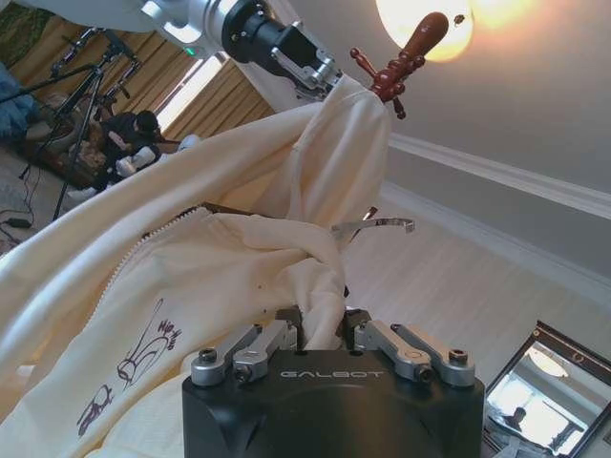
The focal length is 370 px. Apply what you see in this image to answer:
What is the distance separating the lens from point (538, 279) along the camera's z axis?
3.438 metres

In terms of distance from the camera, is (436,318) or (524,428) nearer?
(524,428)

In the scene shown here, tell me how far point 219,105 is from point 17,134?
254.2 cm

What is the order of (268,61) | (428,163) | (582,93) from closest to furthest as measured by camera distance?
(268,61), (582,93), (428,163)

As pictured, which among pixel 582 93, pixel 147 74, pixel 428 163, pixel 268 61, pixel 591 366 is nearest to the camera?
pixel 268 61

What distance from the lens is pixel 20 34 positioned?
3.599 meters

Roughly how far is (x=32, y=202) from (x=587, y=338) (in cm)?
434.9

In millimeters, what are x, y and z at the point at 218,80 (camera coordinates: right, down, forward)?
(-1123, -2059, 5076)

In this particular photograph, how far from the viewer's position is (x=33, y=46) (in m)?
3.682

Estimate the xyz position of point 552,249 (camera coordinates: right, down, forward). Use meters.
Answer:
(2.274, 0.164, 3.345)

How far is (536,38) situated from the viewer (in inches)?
76.66

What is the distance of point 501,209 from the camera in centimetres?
342.2

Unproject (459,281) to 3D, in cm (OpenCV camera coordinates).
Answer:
(165.4, 51.6, 387.3)

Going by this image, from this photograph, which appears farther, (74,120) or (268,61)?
(74,120)

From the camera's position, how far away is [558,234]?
121.01 inches

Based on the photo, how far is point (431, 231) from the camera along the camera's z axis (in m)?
4.391

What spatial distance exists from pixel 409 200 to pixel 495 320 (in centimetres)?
187.6

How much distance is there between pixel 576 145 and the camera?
2.340 meters

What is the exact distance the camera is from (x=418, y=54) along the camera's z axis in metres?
1.111

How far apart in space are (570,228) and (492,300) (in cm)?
101.1

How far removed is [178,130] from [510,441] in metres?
4.876

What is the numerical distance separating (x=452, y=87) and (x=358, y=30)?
890mm

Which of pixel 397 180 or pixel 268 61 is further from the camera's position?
pixel 397 180
